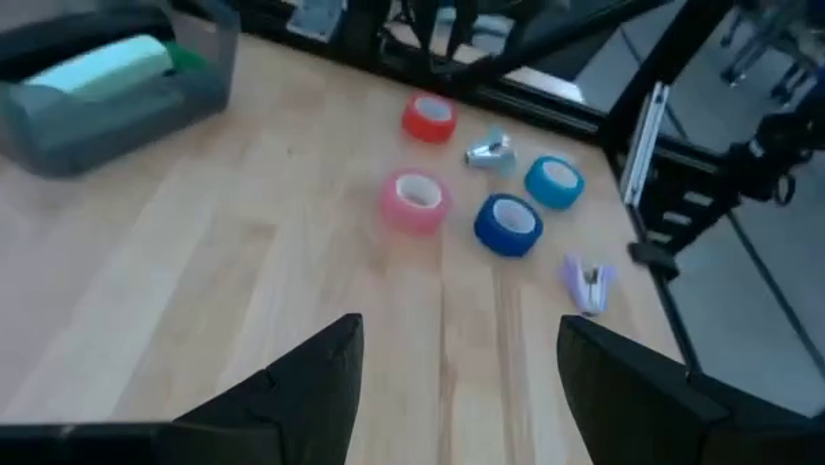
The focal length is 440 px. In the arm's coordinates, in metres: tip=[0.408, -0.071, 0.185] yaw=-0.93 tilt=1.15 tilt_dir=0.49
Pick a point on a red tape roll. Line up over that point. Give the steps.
Red tape roll: pixel (429, 114)
Where the gripper would land: below the picture
Offset right in the picture ≈ 0.050 m
Offset up in the picture ≈ 0.385 m
Picture right, in the arm's axes = (cos(yaw), sin(yaw)) = (cos(-0.93), sin(-0.93)) = (0.598, -0.802)
Picture up, in the arm's axes = (-sin(yaw), cos(yaw)) = (0.802, 0.598)
Move = offset right * picture right + offset up * picture up = 0.050 * (0.598, -0.802) + 0.385 * (0.802, 0.598) = (0.339, 0.190) m
Target = tip + move = (0.408, -0.071) + (0.339, 0.190) = (0.747, 0.119) m
Distance to move = sqrt(0.339^2 + 0.190^2) = 0.389 m
Lined up to begin with (within 0.02 m)? 0.389 >= 0.02, so no
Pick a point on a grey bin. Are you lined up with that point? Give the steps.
Grey bin: pixel (62, 138)
Where the gripper would land: below the picture
Offset right in the picture ≈ -0.219 m
Offset up in the picture ≈ 0.201 m
Picture right, in the arm's axes = (cos(yaw), sin(yaw)) = (cos(-0.93), sin(-0.93)) = (0.598, -0.802)
Picture up, in the arm's axes = (-sin(yaw), cos(yaw)) = (0.802, 0.598)
Move = offset right * picture right + offset up * picture up = -0.219 * (0.598, -0.802) + 0.201 * (0.802, 0.598) = (0.030, 0.296) m
Target = tip + move = (0.408, -0.071) + (0.030, 0.296) = (0.438, 0.225) m
Distance to move = sqrt(0.030^2 + 0.296^2) = 0.298 m
Lined up (within 0.02 m)? 0.298 >= 0.02, so no
